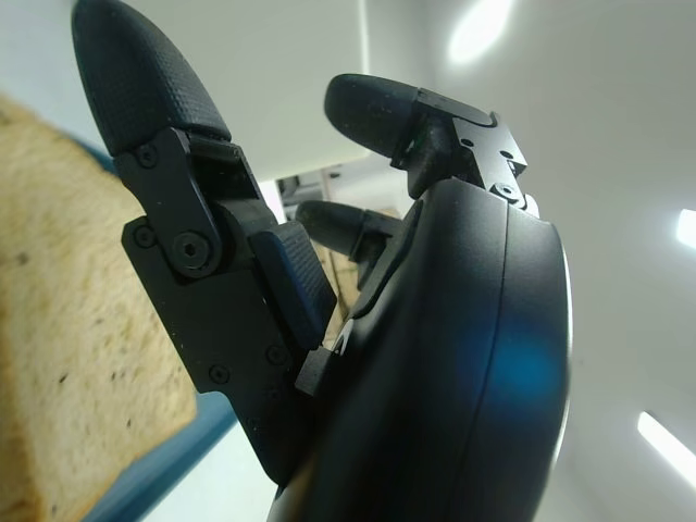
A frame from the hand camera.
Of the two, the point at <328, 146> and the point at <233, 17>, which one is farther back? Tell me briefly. Farther: the point at <328, 146>
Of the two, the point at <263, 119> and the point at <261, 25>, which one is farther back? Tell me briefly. Farther: the point at <263, 119>
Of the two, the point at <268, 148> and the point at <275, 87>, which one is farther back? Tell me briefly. Farther: the point at <268, 148>
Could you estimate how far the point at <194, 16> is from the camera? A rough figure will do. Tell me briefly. Roughly 8 inches from the viewpoint.
